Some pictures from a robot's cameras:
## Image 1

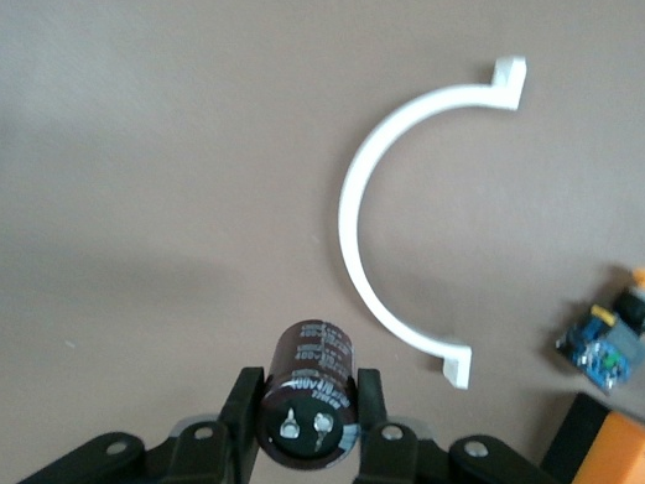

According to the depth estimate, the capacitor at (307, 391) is 13.5cm from the camera.
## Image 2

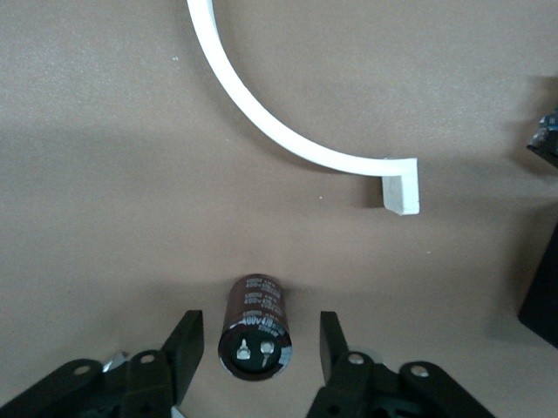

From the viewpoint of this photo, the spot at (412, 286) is 18.6cm away.
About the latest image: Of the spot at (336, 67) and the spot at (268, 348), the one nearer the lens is the spot at (268, 348).
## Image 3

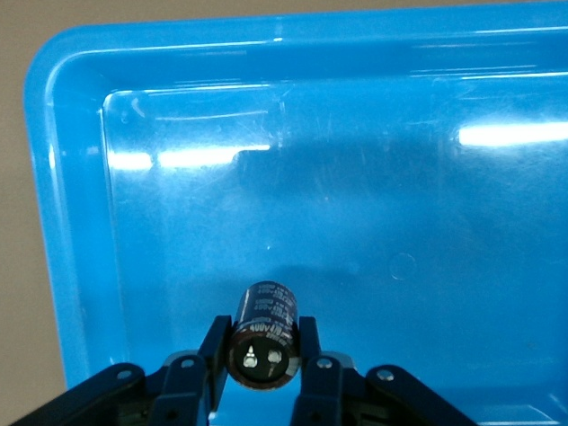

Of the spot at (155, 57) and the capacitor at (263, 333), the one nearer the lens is the capacitor at (263, 333).
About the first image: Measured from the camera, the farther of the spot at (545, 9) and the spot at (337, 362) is the spot at (545, 9).
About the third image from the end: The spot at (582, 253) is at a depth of 31.2cm.
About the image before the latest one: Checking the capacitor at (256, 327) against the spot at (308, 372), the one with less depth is the capacitor at (256, 327).
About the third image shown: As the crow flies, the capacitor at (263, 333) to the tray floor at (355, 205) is 10.0cm.
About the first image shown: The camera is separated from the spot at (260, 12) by 27.7cm.
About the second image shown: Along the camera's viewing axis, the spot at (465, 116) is 16.6cm out.
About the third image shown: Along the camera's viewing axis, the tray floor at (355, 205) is 20.4cm out.
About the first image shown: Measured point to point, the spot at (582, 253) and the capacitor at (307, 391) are 25.3cm apart.
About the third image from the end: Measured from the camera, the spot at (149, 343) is 29.9cm away.
